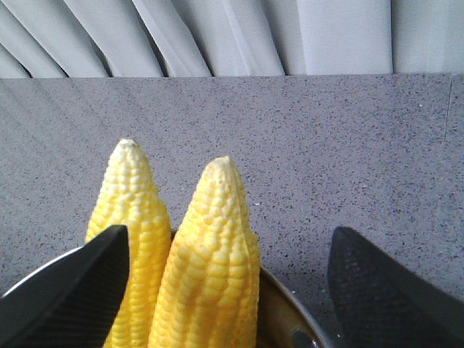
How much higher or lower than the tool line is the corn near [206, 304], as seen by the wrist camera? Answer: Down by 29 millimeters
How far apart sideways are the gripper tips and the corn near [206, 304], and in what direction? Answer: Left by 9 millimeters
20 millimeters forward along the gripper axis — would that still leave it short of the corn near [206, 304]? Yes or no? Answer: No
